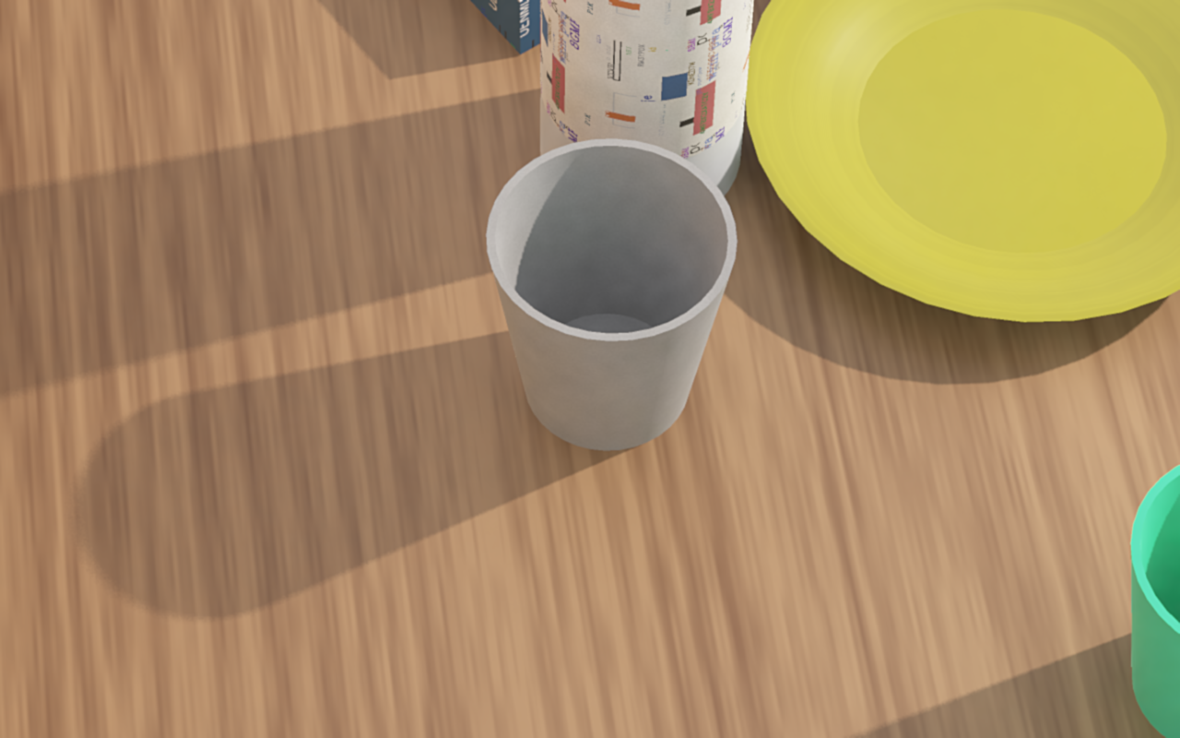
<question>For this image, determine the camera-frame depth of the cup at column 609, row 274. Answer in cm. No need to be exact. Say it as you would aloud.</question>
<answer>one hundred twenty-nine centimetres</answer>
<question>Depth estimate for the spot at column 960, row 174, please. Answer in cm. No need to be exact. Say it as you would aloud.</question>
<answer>one hundred thirty-four centimetres</answer>
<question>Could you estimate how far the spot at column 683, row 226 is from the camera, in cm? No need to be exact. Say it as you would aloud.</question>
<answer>one hundred twenty-six centimetres</answer>
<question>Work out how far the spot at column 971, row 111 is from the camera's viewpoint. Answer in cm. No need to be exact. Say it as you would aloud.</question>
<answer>one hundred thirty-six centimetres</answer>
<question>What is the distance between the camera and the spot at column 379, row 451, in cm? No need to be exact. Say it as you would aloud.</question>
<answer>one hundred twenty-seven centimetres</answer>
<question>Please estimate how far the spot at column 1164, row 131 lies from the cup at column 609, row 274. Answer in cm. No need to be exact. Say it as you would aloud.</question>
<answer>twenty-three centimetres</answer>
